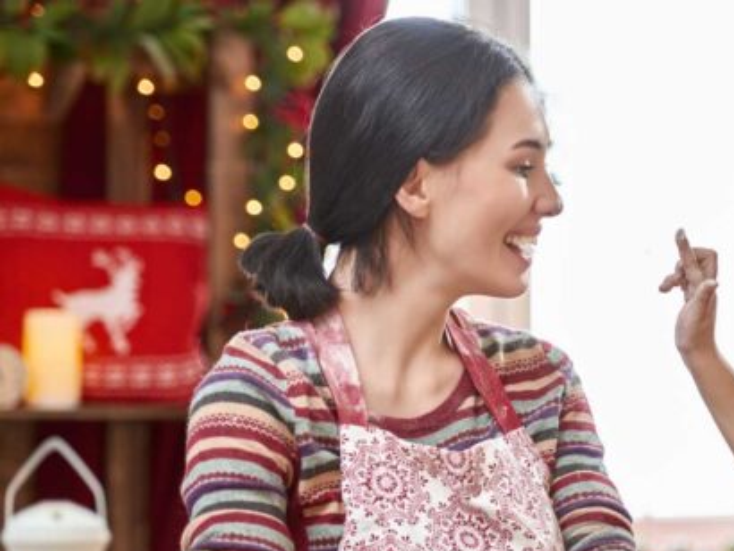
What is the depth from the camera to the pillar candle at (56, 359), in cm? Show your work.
Opposite edges: (52, 308), (51, 410)
Physical size parallel to the image plane ≈ 13.5 cm
Apparent size = √((52 − 51)² + (410 − 308)²) = 102 px
Focal length ≈ 2970 px
Distance = focal length × physical size ÷ apparent size = 2970 × 13.5 ÷ 102 = 393.1 cm
